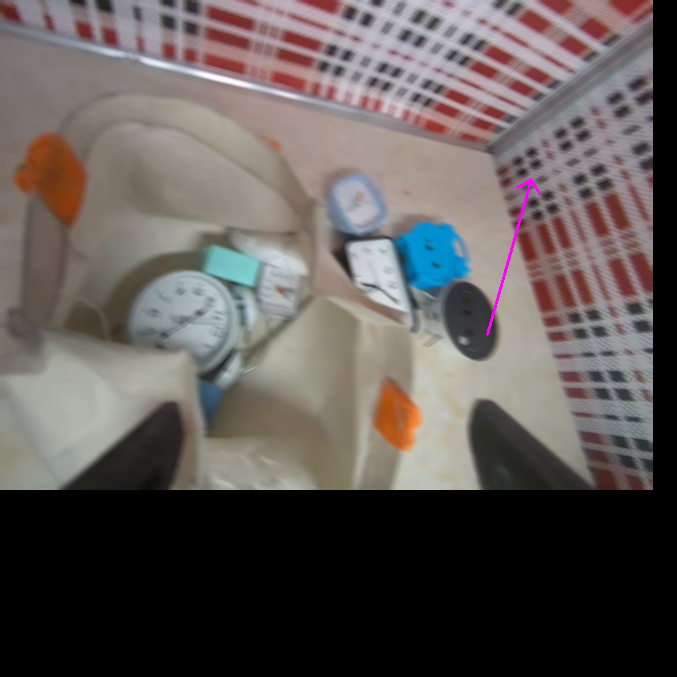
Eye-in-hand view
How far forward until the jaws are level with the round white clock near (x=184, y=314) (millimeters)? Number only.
194
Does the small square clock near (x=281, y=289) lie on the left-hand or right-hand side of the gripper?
left
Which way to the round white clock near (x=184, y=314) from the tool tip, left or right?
left
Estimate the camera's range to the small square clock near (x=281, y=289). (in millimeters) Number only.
375
